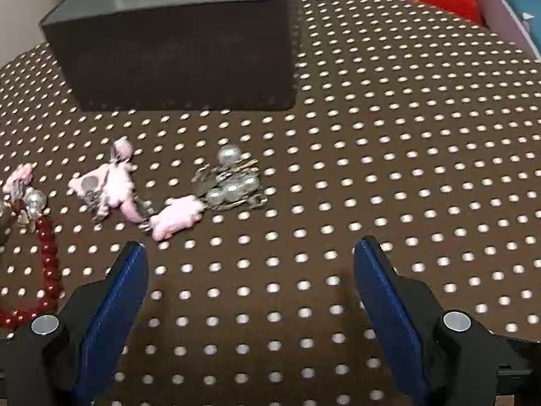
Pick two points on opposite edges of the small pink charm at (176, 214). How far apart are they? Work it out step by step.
Real span ≈ 2.5 cm
Opposite edges: (152, 227), (201, 202)
Span in the image = √((201 - 152)² + (227 - 202)²) = 55 px
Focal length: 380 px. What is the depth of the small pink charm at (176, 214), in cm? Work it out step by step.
Depth = focal length × real span / span in the image = 380 × 2.5 / 55 = 17.3 cm
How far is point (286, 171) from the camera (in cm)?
18.2
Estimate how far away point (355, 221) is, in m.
0.158
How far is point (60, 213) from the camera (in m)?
0.182
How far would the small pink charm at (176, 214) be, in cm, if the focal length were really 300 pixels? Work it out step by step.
Depth = focal length × real span / span in the image = 300 × 2.5 / 55 = 13.6 cm
